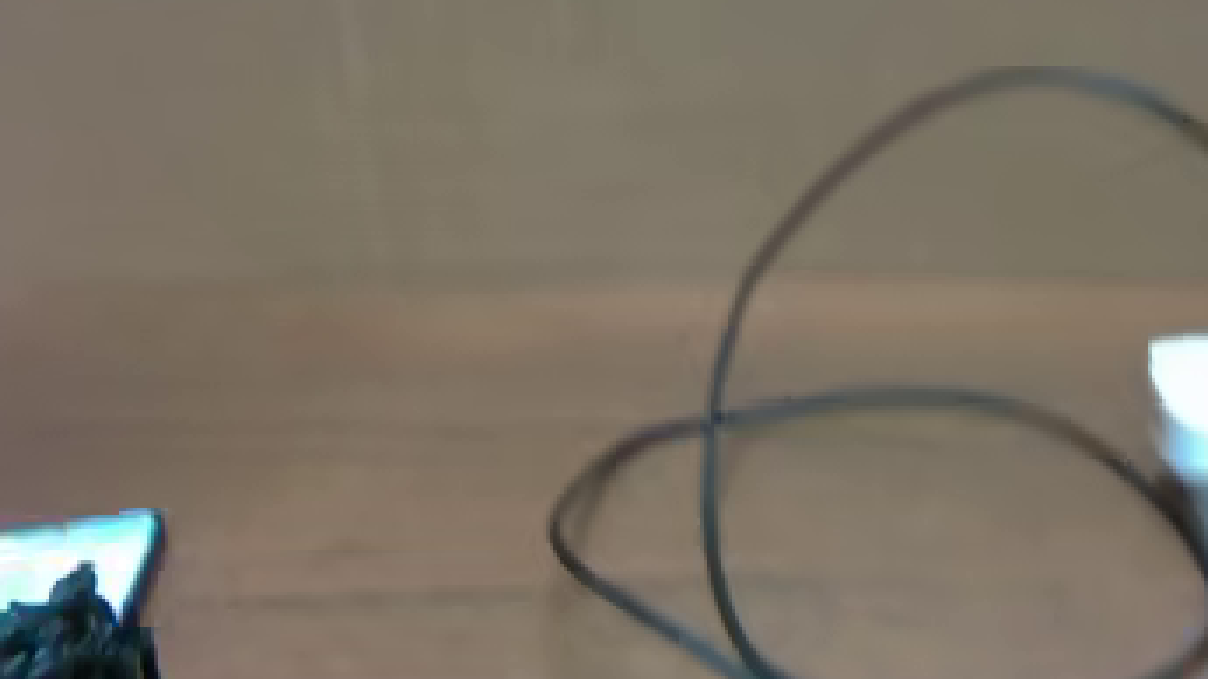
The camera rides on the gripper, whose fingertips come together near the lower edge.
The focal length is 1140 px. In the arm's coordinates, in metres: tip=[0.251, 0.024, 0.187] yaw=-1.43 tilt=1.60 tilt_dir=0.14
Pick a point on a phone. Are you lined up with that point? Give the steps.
Phone: pixel (15, 561)
Going straight down, the gripper lands: below the picture
Error right in the picture ~ -0.287 m
Error up in the picture ~ 0.277 m
Picture right, in the arm's axes = (cos(yaw), sin(yaw)) = (cos(-1.43), sin(-1.43)) = (0.140, -0.990)
Picture up, in the arm's axes = (-sin(yaw), cos(yaw)) = (0.990, 0.140)
Move = error right * picture right + error up * picture up = -0.287 * (0.140, -0.990) + 0.277 * (0.990, 0.140) = (0.234, 0.323) m
Target = tip + move = (0.251, 0.024) + (0.234, 0.323) = (0.485, 0.347) m
Length of the move = sqrt(0.234**2 + 0.323**2) = 0.399 m
Lined up (within 0.02 m)? 0.399 >= 0.02, so no
